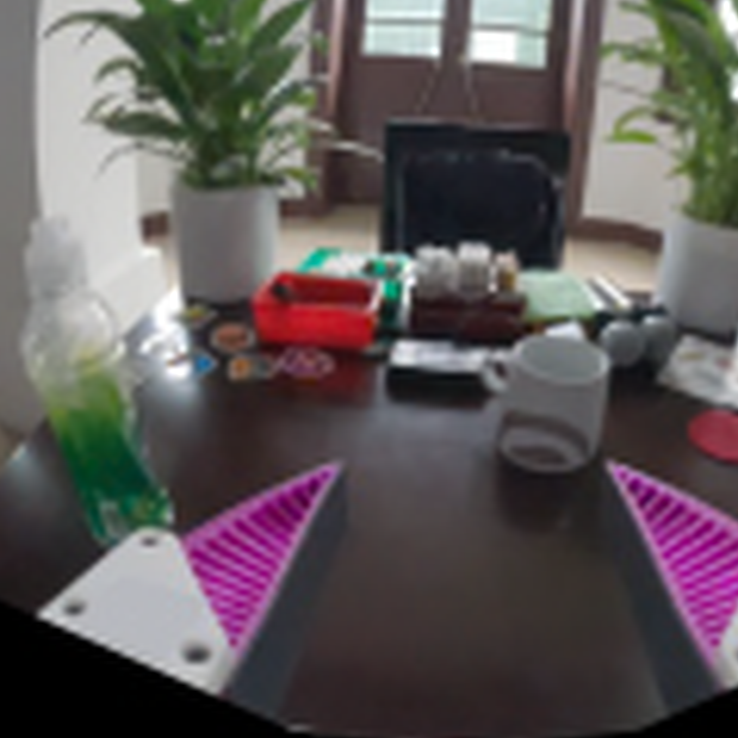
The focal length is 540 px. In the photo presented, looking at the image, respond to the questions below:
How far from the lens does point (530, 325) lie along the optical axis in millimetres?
613

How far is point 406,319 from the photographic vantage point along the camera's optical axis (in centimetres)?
66.5

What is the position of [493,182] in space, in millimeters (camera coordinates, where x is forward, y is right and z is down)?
(1023, 245, -372)

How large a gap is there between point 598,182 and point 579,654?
3.508 m

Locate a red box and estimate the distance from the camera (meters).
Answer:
(319, 319), 0.607 meters

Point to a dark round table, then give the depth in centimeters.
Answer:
[424, 592], 33.8 centimeters

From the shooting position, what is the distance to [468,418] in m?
0.504

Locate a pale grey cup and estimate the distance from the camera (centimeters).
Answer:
(548, 406), 40.4 centimeters

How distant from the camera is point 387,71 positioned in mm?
3315

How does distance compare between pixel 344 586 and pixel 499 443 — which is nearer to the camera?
pixel 344 586

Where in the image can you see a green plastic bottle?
(96, 424)

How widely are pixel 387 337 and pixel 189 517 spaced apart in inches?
13.31

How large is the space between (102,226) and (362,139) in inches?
108.34

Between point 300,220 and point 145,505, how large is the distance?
11.286 ft

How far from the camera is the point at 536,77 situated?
10.436ft

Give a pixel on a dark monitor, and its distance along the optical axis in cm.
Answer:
(468, 195), 105.1 cm

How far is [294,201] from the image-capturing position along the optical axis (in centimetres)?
361.4

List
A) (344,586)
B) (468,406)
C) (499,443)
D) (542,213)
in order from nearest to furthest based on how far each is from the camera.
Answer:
(344,586), (499,443), (468,406), (542,213)

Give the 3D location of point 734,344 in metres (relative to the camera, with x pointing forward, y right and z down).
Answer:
(0.587, 0.467, -0.013)

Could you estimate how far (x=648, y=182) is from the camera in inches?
123.09

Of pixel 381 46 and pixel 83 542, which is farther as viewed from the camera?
pixel 381 46

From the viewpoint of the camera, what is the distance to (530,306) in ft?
2.083
